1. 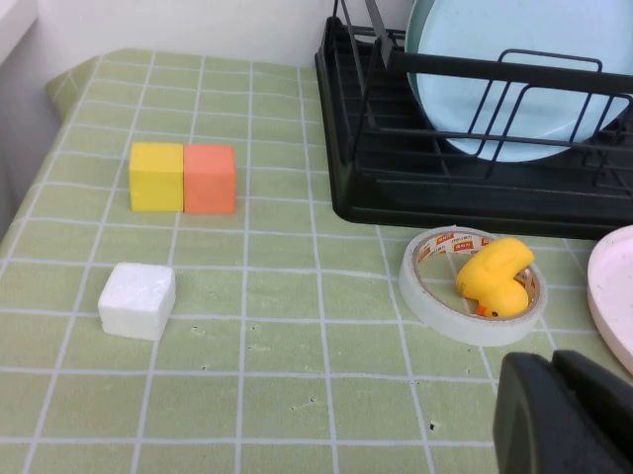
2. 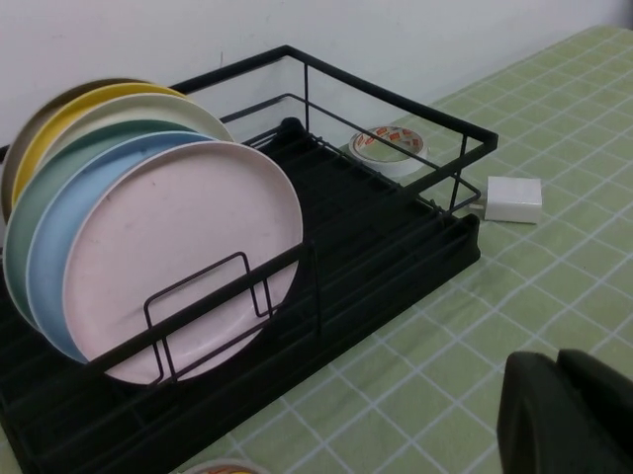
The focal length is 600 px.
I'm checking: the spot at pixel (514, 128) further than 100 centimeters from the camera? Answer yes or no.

no

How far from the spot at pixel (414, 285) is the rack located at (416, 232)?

5.2 centimeters

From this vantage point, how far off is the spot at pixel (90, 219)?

42.4 centimeters

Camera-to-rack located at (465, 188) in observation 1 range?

46.7 centimeters

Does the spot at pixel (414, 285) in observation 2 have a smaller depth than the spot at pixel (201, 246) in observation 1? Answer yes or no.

no

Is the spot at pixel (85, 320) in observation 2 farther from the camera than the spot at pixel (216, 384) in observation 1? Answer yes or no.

yes

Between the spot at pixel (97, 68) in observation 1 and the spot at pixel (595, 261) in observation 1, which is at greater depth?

the spot at pixel (97, 68) in observation 1

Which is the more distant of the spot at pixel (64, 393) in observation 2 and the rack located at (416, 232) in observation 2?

the rack located at (416, 232) in observation 2

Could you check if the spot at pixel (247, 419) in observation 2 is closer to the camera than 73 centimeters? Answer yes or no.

yes

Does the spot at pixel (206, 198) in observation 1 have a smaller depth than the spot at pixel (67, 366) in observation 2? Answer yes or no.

yes

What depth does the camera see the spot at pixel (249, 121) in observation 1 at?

54.9 centimeters

